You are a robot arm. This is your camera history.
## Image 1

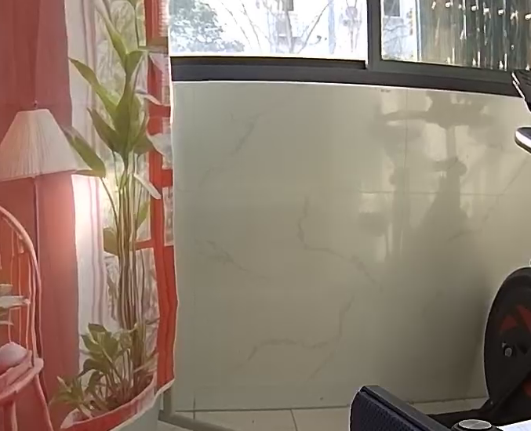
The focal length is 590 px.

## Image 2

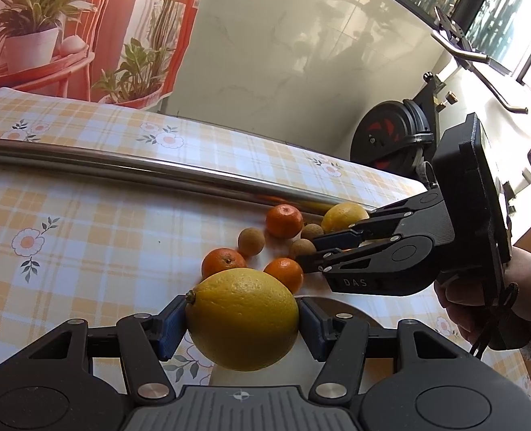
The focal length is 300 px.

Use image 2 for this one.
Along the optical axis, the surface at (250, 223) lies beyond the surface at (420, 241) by 14 cm.
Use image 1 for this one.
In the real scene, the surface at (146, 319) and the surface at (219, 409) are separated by 51 cm, point to point.
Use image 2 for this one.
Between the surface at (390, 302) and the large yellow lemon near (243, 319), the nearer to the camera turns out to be the large yellow lemon near (243, 319).
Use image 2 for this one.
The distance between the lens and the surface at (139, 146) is 35 cm.
